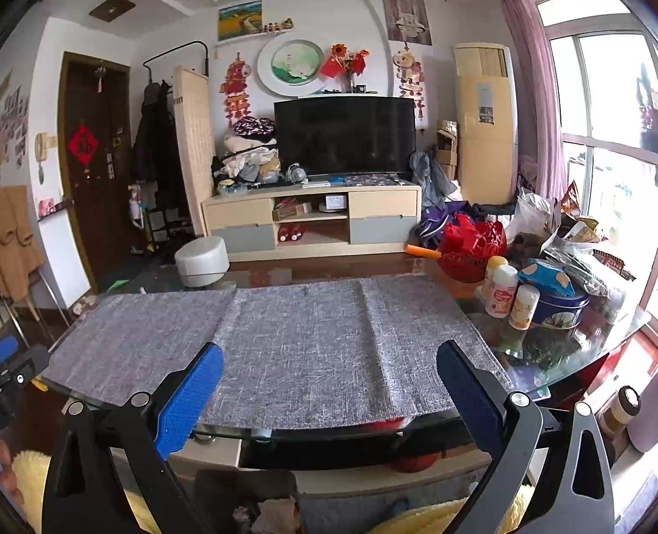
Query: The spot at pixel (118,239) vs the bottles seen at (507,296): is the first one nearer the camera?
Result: nope
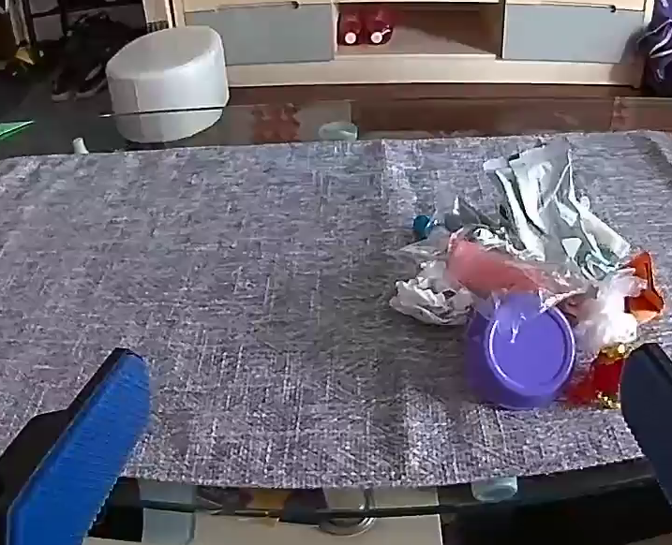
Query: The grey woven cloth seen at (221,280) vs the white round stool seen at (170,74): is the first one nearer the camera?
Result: yep
